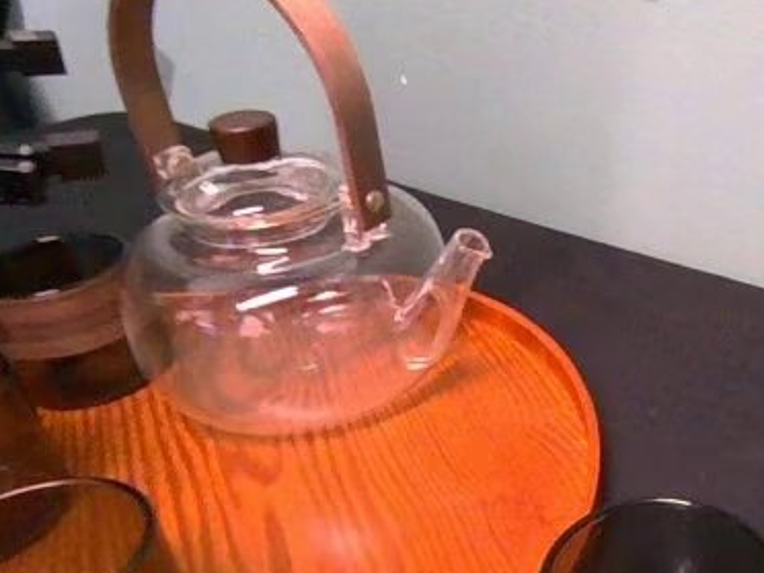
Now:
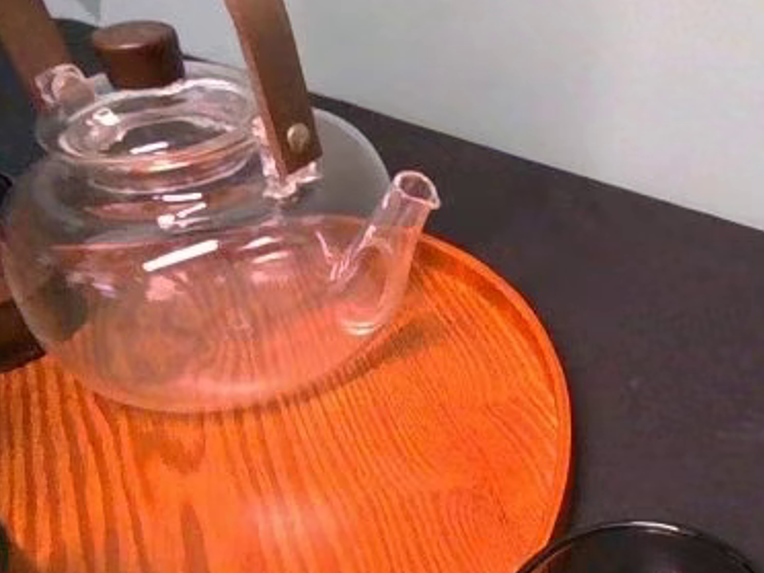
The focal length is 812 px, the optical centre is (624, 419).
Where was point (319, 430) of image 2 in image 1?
[380, 450]
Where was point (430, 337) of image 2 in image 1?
[473, 376]
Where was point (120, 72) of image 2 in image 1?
[228, 150]
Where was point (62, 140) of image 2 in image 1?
[178, 203]
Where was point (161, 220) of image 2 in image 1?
[255, 269]
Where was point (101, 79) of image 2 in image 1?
[213, 155]
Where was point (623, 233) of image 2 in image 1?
[640, 290]
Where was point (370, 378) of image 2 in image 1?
[422, 409]
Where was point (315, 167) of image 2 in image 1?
[385, 227]
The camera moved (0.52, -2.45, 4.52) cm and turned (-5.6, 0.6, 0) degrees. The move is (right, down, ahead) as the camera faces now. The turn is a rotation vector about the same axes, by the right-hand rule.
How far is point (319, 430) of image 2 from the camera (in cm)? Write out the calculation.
Same point in image 1: (380, 450)
Lens distortion: small
Without the rotation = (380, 450) rotated by (5.6, -0.6, 0) degrees = (370, 371)
Parallax in y = 371 − 430 = -59 px
Pixels from centre = 371 − 419 = -48 px
Depth = (focal length × move down − pixels from centre × move ahead) / parallax = (812 × (-2.45) − (-48) × 4.52) / (-59) = (-1989.4 − (-216.96)) / (-59) = -1772.44 / (-59) = 30.0 cm
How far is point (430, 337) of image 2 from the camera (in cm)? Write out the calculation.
Same point in image 1: (473, 376)
Lens distortion: small
Without the rotation = (473, 376) rotated by (5.6, -0.6, 0) degrees = (463, 296)
Parallax in y = 296 − 337 = -41 px
Pixels from centre = 296 − 419 = -123 px
Depth = (focal length × move down − pixels from centre × move ahead) / parallax = (812 × (-2.45) − (-123) × 4.52) / (-41) = (-1989.4 − (-555.96)) / (-41) = -1433.44 / (-41) = 35.0 cm
